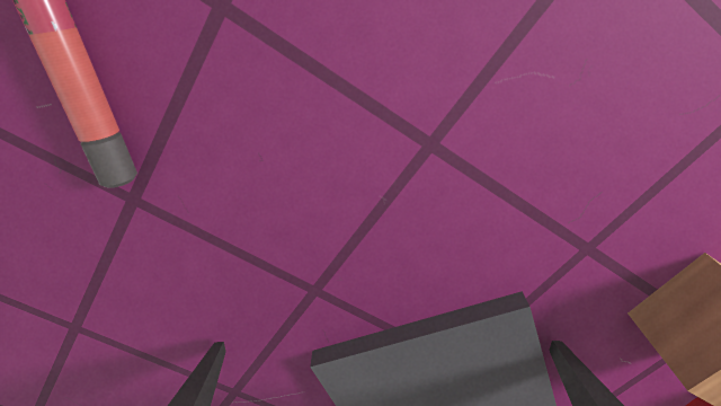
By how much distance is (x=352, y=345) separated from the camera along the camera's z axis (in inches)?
5.17

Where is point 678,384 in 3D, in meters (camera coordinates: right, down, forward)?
(0.109, 0.062, 0.143)

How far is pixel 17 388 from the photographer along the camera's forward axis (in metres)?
0.146

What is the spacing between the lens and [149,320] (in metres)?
0.130

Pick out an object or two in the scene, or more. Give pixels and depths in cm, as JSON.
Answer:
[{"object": "tile", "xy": [443, 361], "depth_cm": 12.9}]

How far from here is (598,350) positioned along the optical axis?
0.135m

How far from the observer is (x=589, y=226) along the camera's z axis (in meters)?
0.113

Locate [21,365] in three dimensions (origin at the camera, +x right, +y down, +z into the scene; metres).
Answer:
(-0.114, 0.055, 0.141)

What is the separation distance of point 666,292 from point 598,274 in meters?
0.020

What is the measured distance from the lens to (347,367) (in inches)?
5.14

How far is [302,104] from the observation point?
0.319ft

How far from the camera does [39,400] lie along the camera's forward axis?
0.150 meters
